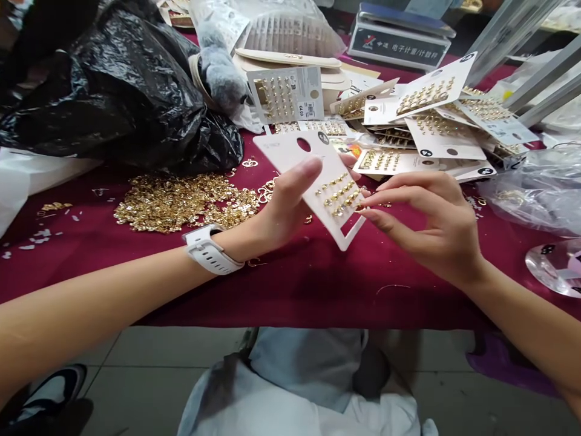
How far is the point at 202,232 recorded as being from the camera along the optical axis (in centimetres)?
15.3

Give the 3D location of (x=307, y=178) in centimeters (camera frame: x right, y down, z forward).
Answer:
(1.0, -2.7, 9.9)

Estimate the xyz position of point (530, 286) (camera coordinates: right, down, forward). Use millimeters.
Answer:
(286, 108, 194)

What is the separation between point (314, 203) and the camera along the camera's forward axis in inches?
4.71

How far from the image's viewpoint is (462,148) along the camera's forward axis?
0.208 meters

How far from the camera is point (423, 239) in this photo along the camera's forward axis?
12.6cm

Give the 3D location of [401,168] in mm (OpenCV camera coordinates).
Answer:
(151, -90, 242)

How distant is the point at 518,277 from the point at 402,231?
0.726 ft

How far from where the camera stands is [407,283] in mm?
191

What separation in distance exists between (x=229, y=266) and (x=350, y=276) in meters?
0.120

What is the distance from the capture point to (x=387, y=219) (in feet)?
0.438

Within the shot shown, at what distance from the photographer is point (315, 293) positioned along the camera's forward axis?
185 millimetres

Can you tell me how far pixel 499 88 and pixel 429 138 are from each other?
0.371 metres

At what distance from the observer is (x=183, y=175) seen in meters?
0.247

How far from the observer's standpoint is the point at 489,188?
25.4cm
